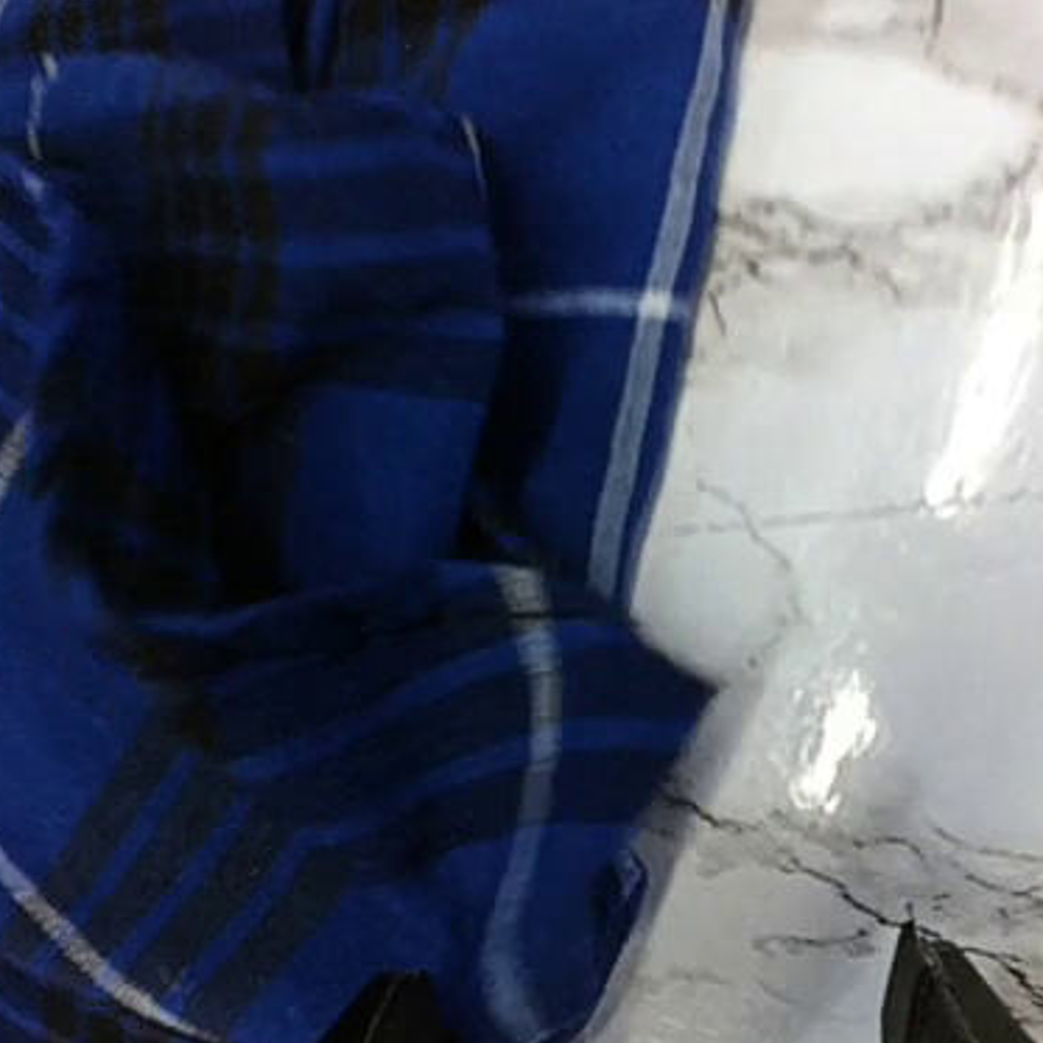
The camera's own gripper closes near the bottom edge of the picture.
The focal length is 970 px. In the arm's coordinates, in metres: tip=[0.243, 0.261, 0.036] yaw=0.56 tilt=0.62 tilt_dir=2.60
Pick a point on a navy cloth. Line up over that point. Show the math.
Navy cloth: pixel (233, 283)
Where the gripper would land: (700, 940)
Offset right in the image ≈ -0.054 m
Offset up in the image ≈ 0.086 m
Image right, in the arm's axes = (cos(yaw), sin(yaw)) = (cos(0.56), sin(0.56)) = (0.847, 0.531)
Image up, in the arm's axes = (-sin(yaw), cos(yaw)) = (-0.531, 0.847)
Move = offset right × image right + offset up × image up = -0.054 × (0.847, 0.531) + 0.086 × (-0.531, 0.847) = (-0.091, 0.044) m
Goal = tip + move = (0.243, 0.261) + (-0.091, 0.044) = (0.152, 0.305) m
Distance to move = √((-0.091)² + 0.044²) = 0.101 m
Lined up to begin with (within 0.02 m)? 0.101 ≥ 0.02, so no
